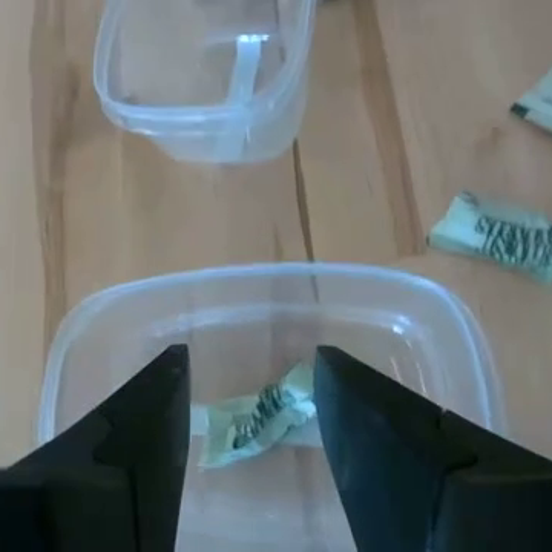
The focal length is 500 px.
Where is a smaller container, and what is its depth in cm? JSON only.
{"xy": [203, 77], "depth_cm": 24.6}
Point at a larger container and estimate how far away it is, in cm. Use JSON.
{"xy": [267, 313], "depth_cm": 20.5}
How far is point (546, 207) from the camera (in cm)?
18.3
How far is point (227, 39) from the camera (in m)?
0.249
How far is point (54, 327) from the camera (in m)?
0.238
